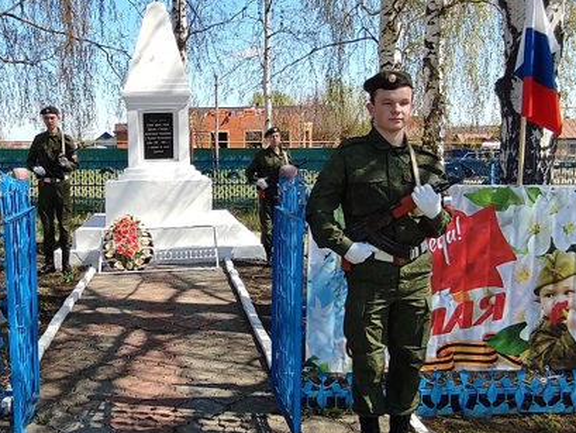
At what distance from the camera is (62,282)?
25.0 feet

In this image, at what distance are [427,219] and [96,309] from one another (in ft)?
13.5

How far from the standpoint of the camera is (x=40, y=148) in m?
7.74

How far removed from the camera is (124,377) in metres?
4.56

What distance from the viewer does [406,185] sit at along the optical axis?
3.40 metres

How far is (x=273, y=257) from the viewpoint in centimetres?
419

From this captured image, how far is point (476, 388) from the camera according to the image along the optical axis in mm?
4378

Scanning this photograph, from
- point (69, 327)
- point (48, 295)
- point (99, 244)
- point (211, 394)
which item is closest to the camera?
point (211, 394)

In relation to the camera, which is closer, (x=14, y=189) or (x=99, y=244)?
(x=14, y=189)

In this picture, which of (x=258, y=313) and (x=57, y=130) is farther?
(x=57, y=130)

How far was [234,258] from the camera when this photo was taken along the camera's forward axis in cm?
925

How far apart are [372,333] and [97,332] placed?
312 centimetres

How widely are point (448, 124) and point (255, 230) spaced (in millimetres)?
7008

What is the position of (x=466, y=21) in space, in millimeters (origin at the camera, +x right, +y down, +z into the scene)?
(4208, -4675, 15971)

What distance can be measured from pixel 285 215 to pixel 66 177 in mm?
5087

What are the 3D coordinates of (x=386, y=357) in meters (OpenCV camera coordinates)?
(0.56, 0.83, 3.81)

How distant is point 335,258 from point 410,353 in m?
0.84

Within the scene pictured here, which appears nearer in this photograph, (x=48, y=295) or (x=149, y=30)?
(x=48, y=295)

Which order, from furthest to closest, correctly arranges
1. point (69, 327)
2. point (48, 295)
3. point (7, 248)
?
1. point (48, 295)
2. point (69, 327)
3. point (7, 248)

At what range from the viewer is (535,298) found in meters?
4.36

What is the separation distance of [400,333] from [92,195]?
15.8 metres

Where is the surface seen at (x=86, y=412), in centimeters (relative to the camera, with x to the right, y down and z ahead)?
(-132, 129, 393)

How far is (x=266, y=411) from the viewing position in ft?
13.6
